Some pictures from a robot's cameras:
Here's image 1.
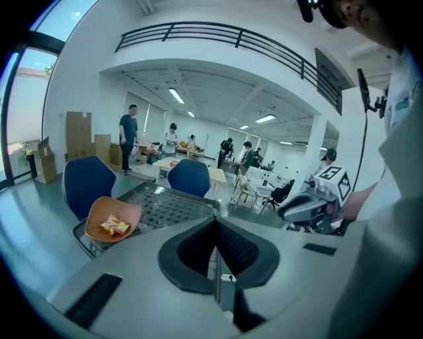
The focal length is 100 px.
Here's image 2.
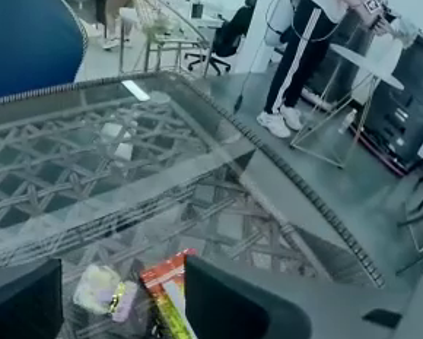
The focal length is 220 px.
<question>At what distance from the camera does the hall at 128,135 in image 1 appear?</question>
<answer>about 1.97m</answer>
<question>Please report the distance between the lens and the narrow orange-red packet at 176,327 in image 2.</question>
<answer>about 0.12m</answer>
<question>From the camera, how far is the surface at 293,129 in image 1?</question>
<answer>about 3.55m</answer>
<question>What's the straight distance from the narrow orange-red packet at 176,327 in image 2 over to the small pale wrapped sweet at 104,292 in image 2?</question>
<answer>about 0.05m</answer>
